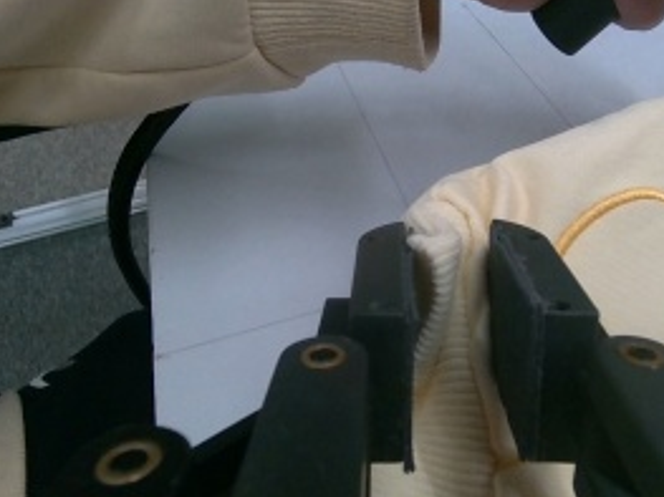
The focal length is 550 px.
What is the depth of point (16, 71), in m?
0.19
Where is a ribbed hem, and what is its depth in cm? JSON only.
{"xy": [342, 8], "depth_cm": 17.3}
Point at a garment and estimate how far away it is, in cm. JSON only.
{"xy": [61, 29], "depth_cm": 17.6}
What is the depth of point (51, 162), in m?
1.23
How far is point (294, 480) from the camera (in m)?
0.05
